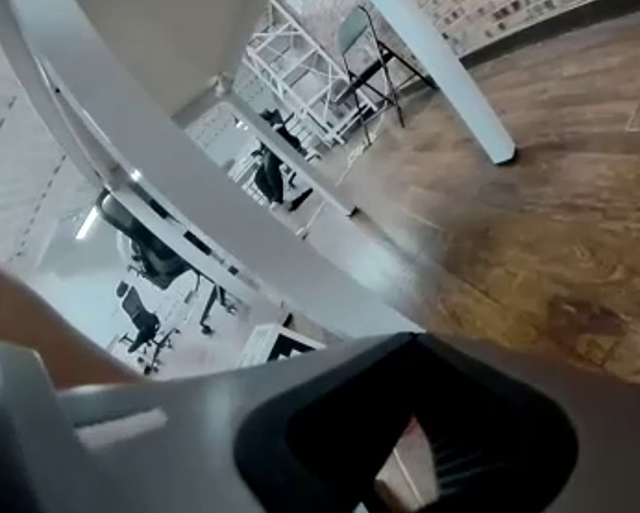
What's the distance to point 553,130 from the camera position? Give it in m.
Close to 0.425 meters.
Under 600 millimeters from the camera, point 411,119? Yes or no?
no
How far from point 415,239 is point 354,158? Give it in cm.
Around 146.6 centimeters.
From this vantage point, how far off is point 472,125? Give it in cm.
It's roughly 49.0 centimeters from the lens.
